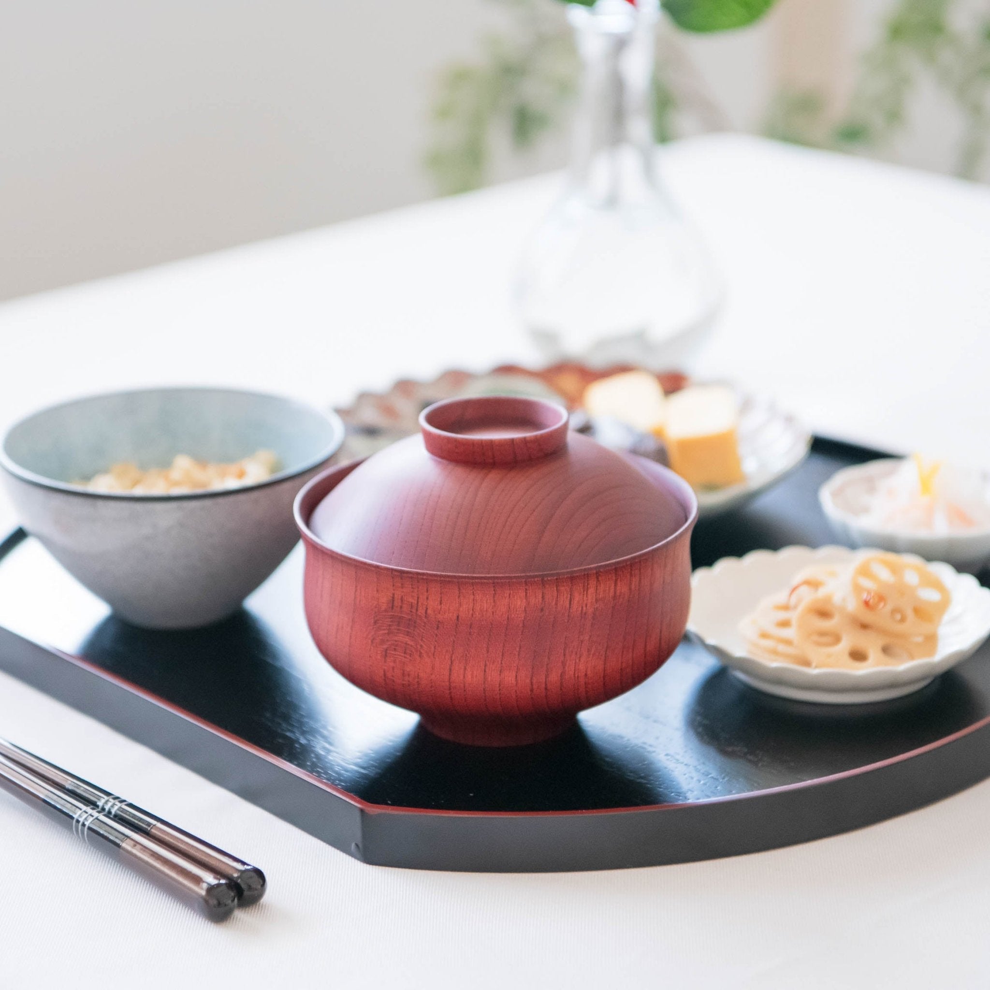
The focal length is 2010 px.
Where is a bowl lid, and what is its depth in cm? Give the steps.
Position in the image: (499, 497)
Edge pixels: (315, 509), (683, 494)
Size in pixels = sqrt((683 - 315)^2 + (509 - 494)^2) = 368 px
Physical size: about 11.0 cm
Depth = focal length * physical size / size in pixels = 2010 * 11.0 / 368 = 60.1 cm
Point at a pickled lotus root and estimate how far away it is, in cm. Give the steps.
Position in the image: (852, 638)
Edge pixels: (794, 625), (934, 655)
Size in pixels = sqrt((934 - 794)^2 + (655 - 625)^2) = 143 px
Physical size: about 4.6 cm
Depth = focal length * physical size / size in pixels = 2010 * 4.6 / 143 = 64.7 cm
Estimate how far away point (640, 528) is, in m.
0.605
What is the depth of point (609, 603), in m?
0.588
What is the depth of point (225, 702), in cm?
65.5
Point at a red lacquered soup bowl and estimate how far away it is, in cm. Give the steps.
Position in the image: (497, 571)
Edge pixels: (307, 571), (690, 568)
Size in pixels = sqrt((690 - 307)^2 + (571 - 568)^2) = 383 px
Physical size: about 11.4 cm
Depth = focal length * physical size / size in pixels = 2010 * 11.4 / 383 = 59.8 cm
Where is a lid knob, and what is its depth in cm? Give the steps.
Position in the image: (493, 429)
Edge pixels: (422, 429), (566, 429)
Size in pixels = 566 - 422 = 144 px
Physical size: about 4.5 cm
Depth = focal length * physical size / size in pixels = 2010 * 4.5 / 144 = 62.8 cm
